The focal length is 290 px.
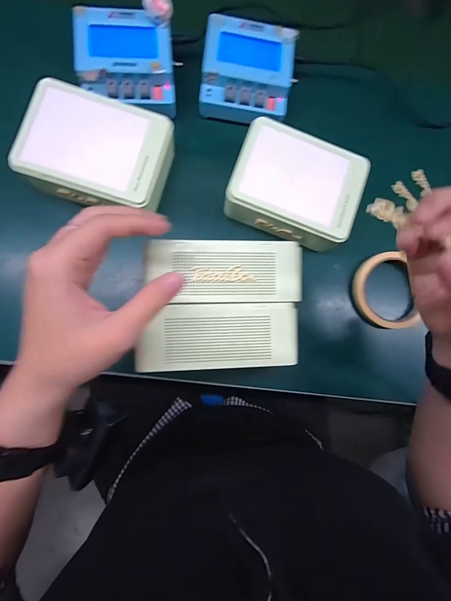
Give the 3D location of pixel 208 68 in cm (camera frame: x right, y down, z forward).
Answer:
(-1.9, -26.2, 32.8)

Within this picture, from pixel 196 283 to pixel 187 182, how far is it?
178 millimetres

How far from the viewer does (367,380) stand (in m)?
0.37

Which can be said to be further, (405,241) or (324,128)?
(324,128)

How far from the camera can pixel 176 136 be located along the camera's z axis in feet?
1.19

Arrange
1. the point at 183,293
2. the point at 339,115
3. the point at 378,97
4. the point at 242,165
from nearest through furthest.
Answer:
the point at 183,293
the point at 242,165
the point at 378,97
the point at 339,115

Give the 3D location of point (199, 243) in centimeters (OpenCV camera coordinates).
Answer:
(-2.3, -4.9, 25.1)

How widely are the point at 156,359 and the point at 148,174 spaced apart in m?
0.19

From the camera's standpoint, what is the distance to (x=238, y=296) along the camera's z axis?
9.76 inches

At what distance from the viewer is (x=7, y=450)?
0.597 feet

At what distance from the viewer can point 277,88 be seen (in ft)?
1.12

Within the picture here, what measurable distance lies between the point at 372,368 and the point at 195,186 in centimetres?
32.2

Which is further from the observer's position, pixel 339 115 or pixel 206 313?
pixel 339 115

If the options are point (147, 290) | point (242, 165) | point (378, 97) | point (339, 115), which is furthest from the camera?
point (339, 115)

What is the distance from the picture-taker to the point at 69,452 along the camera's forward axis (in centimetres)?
21.0

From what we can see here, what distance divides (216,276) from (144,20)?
1.032 feet

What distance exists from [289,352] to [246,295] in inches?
2.40

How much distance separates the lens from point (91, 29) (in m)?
0.32

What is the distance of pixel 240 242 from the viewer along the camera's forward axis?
9.98 inches

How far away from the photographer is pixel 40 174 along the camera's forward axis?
11.52 inches

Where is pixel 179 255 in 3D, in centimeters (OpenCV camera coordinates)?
(-3.9, -3.8, 24.6)

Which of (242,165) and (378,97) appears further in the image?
(378,97)

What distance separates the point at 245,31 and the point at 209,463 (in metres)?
0.56
